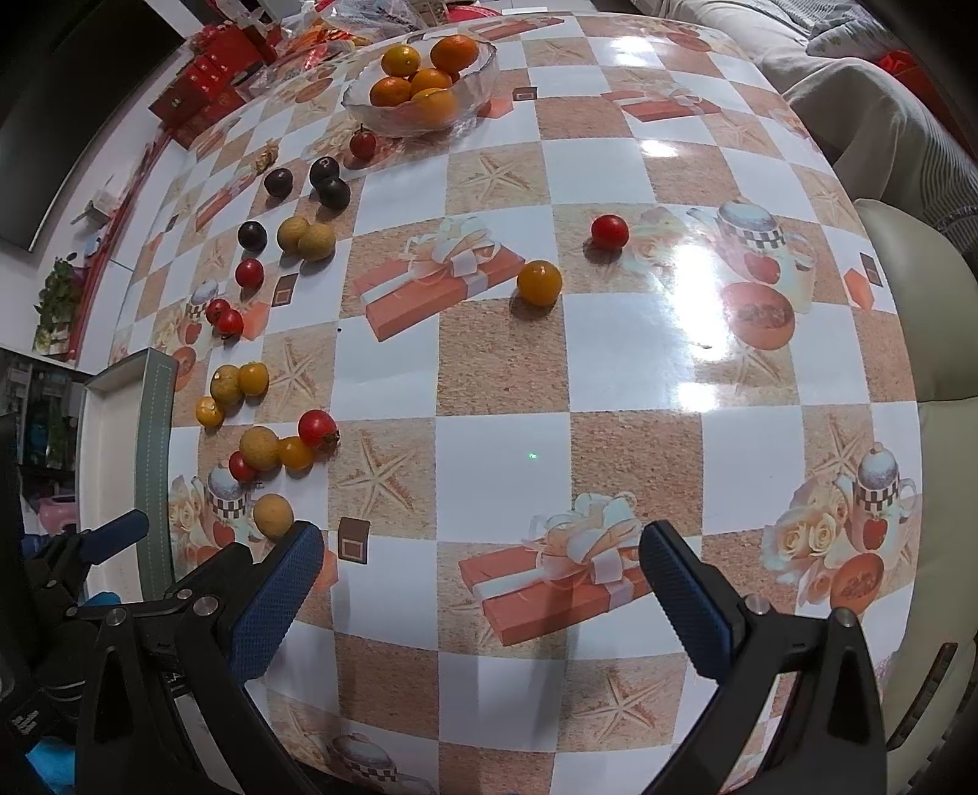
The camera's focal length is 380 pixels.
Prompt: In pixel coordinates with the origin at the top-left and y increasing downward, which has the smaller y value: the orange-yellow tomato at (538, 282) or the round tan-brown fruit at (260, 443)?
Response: the orange-yellow tomato

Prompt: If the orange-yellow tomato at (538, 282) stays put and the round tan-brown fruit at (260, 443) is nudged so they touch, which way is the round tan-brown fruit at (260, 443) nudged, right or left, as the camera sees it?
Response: right

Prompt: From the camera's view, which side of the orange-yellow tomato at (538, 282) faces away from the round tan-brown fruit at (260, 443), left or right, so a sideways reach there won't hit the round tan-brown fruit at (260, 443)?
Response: right

